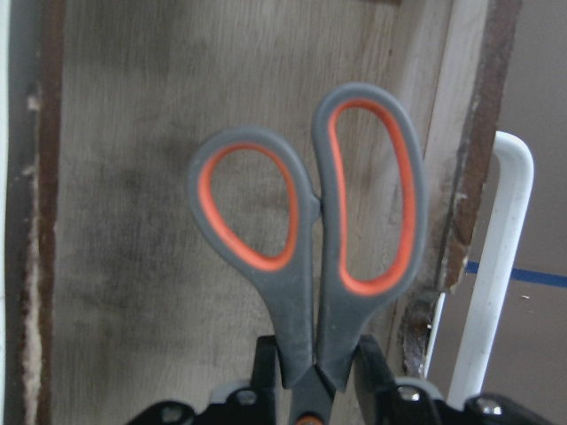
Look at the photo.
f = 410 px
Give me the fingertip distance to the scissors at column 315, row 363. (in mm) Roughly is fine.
15
